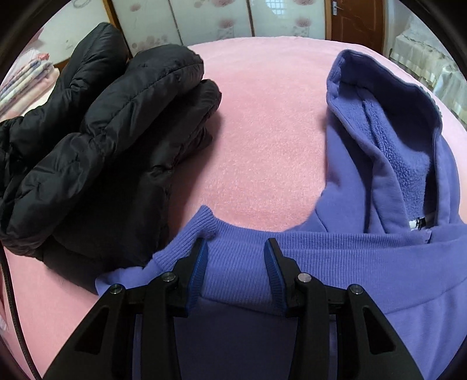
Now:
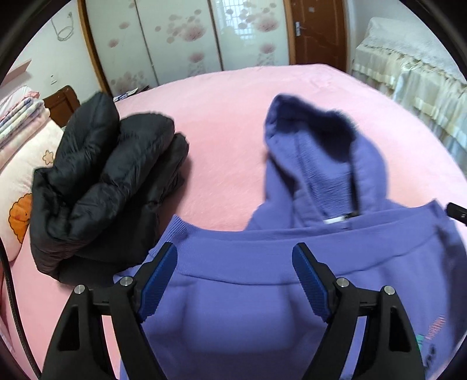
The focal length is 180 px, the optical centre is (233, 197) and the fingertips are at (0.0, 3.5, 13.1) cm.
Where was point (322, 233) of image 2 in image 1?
[405, 244]
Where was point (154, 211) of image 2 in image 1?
[161, 184]
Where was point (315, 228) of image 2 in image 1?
[400, 237]
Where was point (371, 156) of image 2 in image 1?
[445, 153]
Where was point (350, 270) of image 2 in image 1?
[427, 298]
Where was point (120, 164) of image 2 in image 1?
[108, 99]
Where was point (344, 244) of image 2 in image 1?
[425, 262]
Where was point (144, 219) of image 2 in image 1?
[143, 196]
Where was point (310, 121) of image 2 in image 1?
[376, 92]
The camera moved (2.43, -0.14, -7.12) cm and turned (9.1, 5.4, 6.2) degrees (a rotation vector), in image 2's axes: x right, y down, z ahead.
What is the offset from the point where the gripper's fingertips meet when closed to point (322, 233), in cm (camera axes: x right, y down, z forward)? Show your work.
Same point in image 1: (405, 244)
Lens distortion: too large to triangulate
Estimated depth ≈ 15.3 cm
Right of the camera ≈ 8.5 cm
Down from the camera ≈ 3.4 cm
From the fingertips = (right, down, depth) − fingertips = (8.5, 3.4, 15.3) − (0.0, 3.5, 13.1) = (8.5, -0.1, 2.2) cm
Between the fingers? no
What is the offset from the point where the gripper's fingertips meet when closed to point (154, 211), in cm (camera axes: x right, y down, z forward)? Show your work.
Same point in image 1: (161, 184)
Lens distortion: too large to triangulate
Estimated depth ≈ 18.6 cm
Right of the camera ≈ -8.7 cm
Down from the camera ≈ 1.6 cm
From the fingertips = (right, down, depth) − fingertips = (-8.7, 1.6, 18.6) − (0.0, 3.5, 13.1) = (-8.7, -1.9, 5.5) cm
Between the fingers? no
